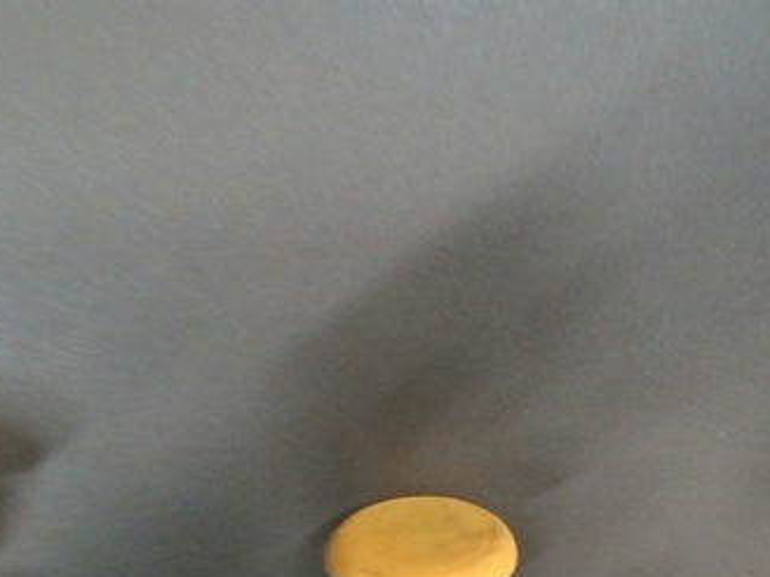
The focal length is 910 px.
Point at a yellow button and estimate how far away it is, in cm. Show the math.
Position in the image: (416, 557)
Endpoints: (327, 558), (517, 558)
Size in the image = 517 - 327 = 190 px
Physical size ≈ 3.8 cm
Depth = focal length * physical size / size in the image = 910 * 3.8 / 190 = 18.2 cm
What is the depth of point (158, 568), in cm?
20.6
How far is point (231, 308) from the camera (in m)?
0.188
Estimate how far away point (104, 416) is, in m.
0.195
